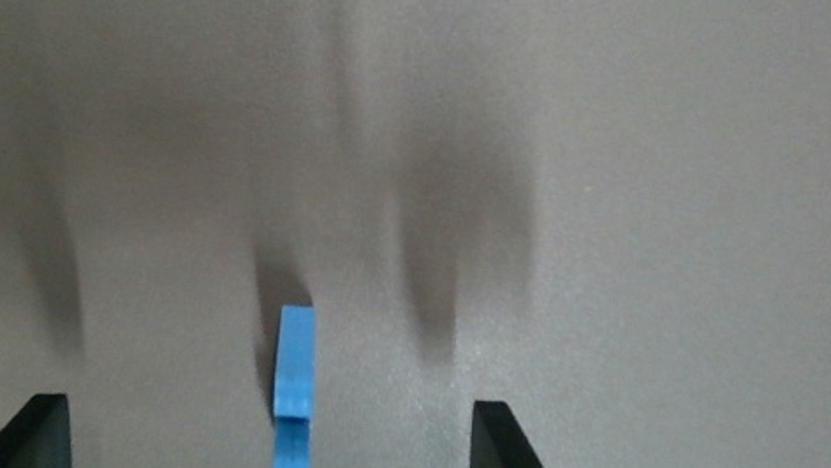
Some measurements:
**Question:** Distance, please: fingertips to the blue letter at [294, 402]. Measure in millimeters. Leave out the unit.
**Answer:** 26

